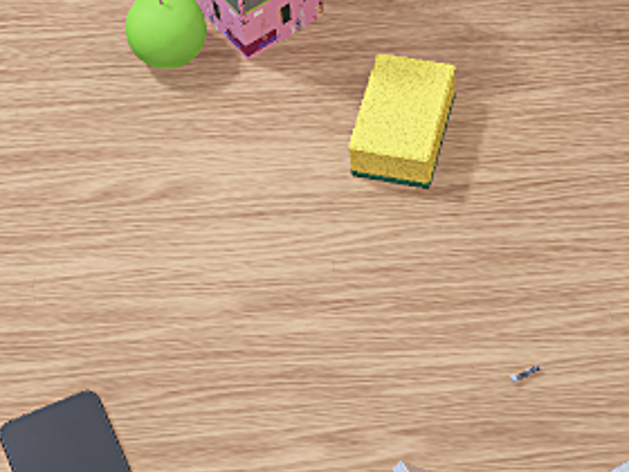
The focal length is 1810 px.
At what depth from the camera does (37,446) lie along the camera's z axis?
3.979 feet

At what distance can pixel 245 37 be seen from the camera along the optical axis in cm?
138.0

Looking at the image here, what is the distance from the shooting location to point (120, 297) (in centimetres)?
128.5

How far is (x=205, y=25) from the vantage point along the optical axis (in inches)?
54.44

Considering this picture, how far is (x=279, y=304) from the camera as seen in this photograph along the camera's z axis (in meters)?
1.273
